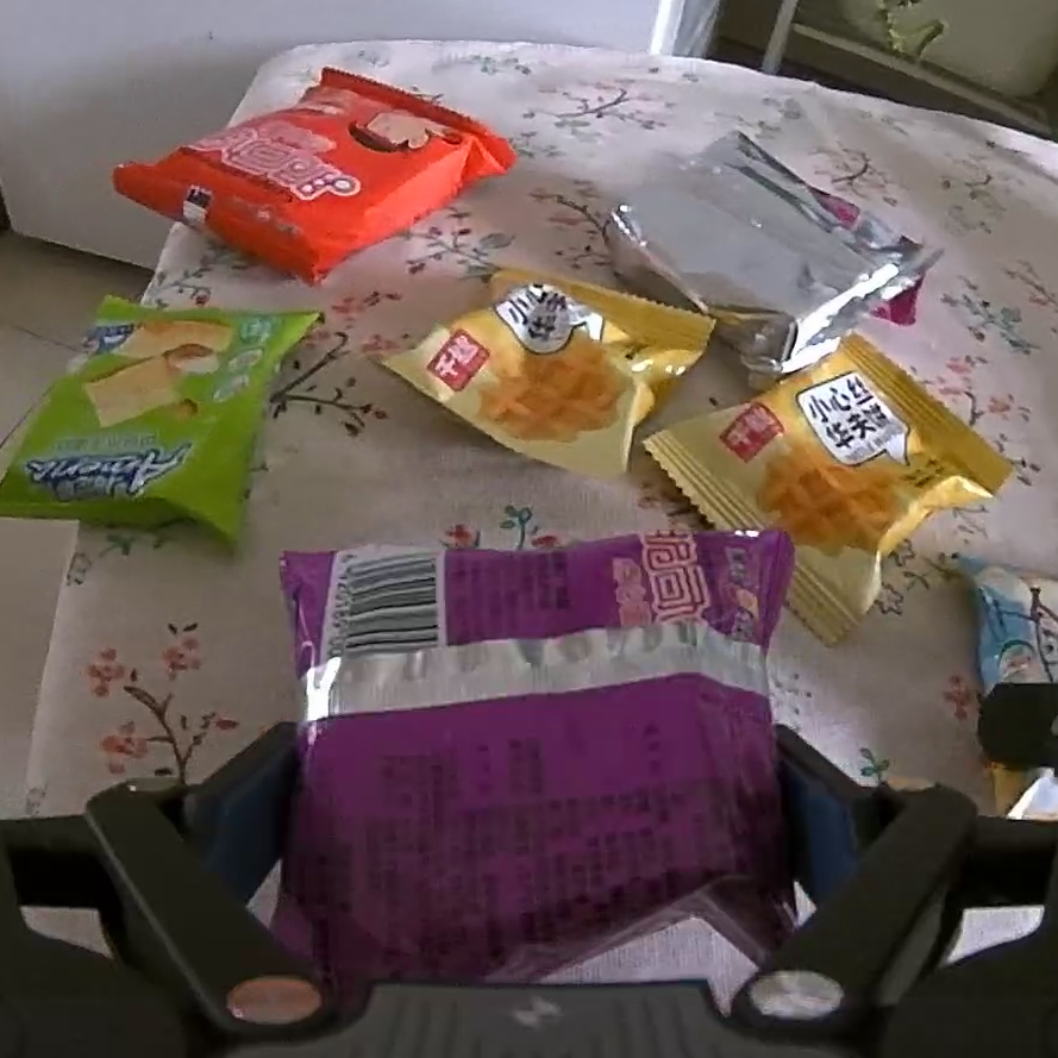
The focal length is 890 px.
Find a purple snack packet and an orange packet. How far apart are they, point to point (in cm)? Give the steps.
Purple snack packet: at (534, 681), depth ≈ 12.5 cm
Orange packet: at (319, 171), depth ≈ 25.2 cm
Gap across the image ≈ 14.7 cm
Depth gap = 25.2 - 12.5 = 12.7 cm
Straight-line distance = sqrt(gap across the image^2 + depth gap^2) = sqrt(14.7^2 + 12.7^2) = 19.4 cm
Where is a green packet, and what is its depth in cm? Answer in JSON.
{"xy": [145, 432], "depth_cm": 20.0}
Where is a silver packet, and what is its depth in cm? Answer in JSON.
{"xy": [758, 254], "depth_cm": 24.3}
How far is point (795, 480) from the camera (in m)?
0.212
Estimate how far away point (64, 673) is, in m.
0.177
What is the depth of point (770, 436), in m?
0.217
